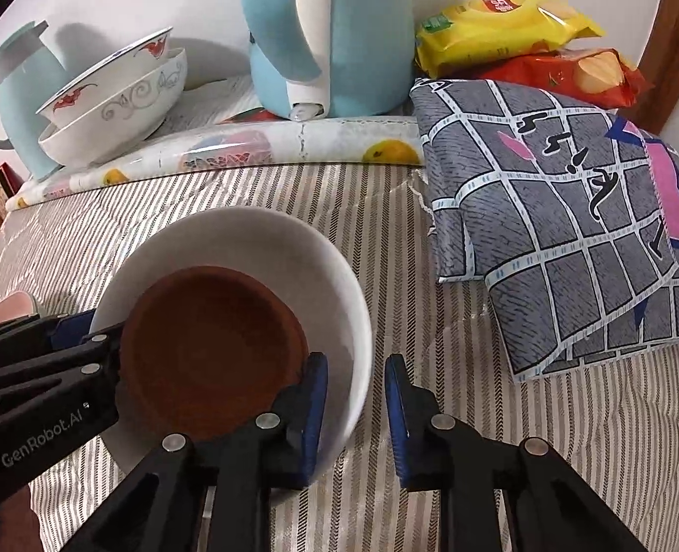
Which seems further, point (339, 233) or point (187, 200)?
point (187, 200)

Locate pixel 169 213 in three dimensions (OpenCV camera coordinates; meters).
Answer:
(-0.131, -0.048, 0.209)

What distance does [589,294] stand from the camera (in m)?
0.115

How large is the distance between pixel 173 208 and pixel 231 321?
0.473ft

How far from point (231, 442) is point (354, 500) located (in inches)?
3.49

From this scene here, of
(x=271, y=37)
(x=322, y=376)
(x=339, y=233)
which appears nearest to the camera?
(x=322, y=376)

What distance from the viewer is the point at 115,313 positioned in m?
0.112

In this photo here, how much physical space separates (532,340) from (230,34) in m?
0.418

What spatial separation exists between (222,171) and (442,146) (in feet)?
0.551

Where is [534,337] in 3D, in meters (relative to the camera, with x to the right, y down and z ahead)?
(0.076, 0.024, 0.102)

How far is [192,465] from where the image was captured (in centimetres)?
6.1

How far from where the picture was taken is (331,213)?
195mm

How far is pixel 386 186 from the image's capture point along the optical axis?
0.203 m

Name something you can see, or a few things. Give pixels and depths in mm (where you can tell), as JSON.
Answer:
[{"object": "folded checked cloth", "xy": [576, 244], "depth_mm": 121}, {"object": "blue kettle", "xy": [331, 28], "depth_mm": 156}, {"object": "smaller brown bowl", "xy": [211, 344], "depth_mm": 117}, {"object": "teal jug", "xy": [20, 93]}, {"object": "white bowl", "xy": [301, 254], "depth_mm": 123}]

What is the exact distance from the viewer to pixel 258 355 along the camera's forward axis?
0.117 meters

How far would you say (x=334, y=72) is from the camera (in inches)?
7.19

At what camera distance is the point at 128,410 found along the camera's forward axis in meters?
0.095

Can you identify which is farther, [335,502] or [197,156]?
[197,156]
